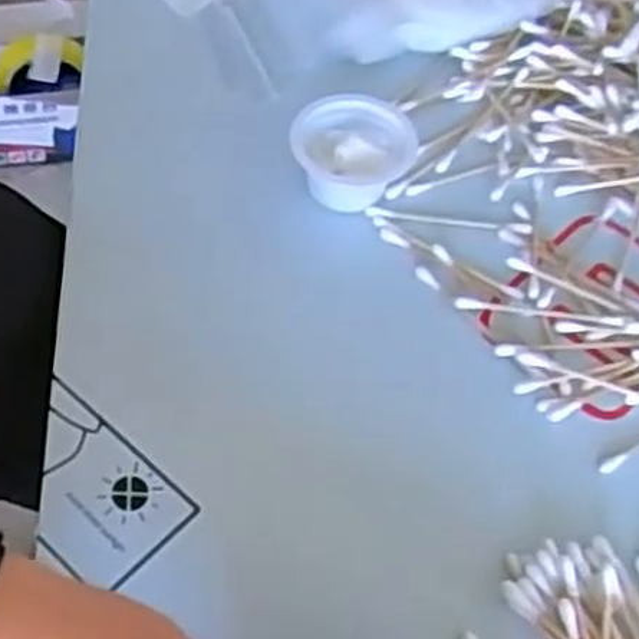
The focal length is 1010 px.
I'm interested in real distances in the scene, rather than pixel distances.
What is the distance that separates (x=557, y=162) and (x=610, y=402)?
0.408 ft

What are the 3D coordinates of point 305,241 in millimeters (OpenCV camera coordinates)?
(-7, -34, 454)

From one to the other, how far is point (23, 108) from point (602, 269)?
0.710 m

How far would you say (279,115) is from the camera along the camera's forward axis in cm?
49.6

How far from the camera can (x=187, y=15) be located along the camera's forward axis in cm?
52.5

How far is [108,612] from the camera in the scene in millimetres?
276

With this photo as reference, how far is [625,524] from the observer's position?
0.386m

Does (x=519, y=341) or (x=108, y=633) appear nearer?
(x=108, y=633)

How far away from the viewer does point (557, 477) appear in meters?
0.395

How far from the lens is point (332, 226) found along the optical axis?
45.5 centimetres

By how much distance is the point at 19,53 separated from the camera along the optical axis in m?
0.972

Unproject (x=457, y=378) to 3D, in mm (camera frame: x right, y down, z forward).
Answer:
(54, 24, 415)

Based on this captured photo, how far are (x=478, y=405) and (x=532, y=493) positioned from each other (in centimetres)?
4.0

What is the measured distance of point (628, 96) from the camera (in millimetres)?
484

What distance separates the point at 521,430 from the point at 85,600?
0.196m

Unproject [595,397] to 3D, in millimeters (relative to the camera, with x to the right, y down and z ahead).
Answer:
(107, 31, 413)

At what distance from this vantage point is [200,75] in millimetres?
510

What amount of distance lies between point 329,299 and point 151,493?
0.389ft

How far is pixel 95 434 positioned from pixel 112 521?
3.7cm
